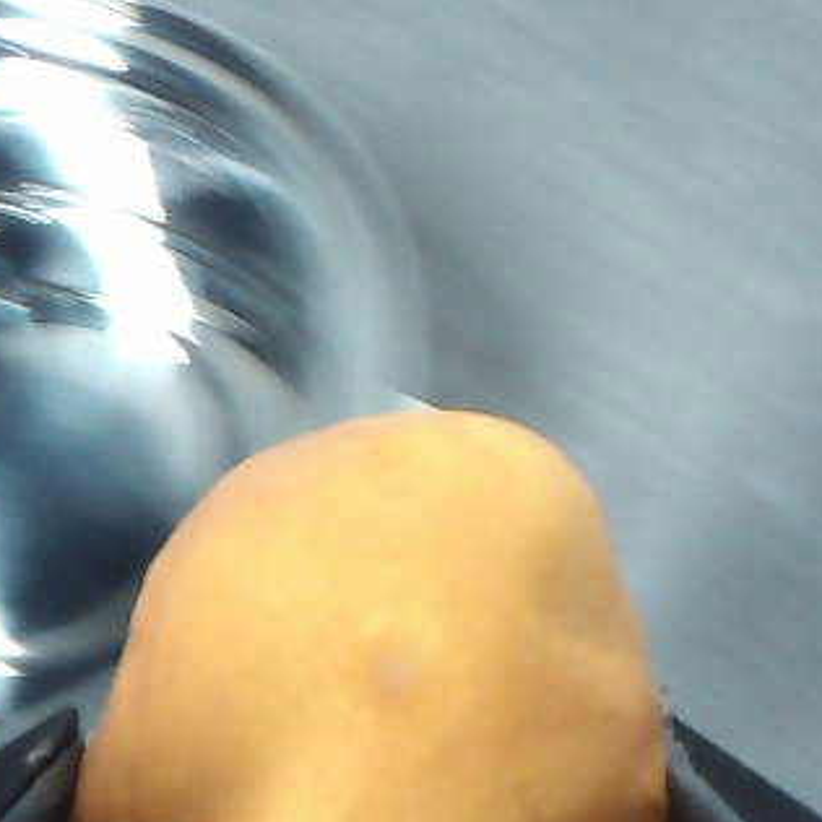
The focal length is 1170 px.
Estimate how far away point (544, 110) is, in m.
0.479
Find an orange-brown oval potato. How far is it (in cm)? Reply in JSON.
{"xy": [370, 810], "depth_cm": 8.7}
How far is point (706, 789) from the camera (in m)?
0.110
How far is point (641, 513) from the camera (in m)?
0.428
